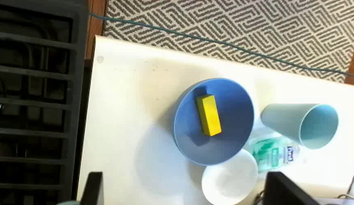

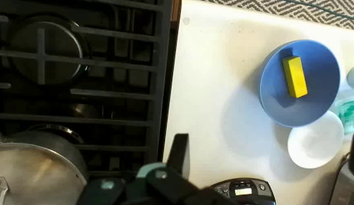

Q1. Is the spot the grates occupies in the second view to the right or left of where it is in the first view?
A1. Right

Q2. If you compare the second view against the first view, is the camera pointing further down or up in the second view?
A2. Down

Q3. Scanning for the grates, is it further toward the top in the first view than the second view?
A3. No

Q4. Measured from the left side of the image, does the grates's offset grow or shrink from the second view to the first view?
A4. Shrink

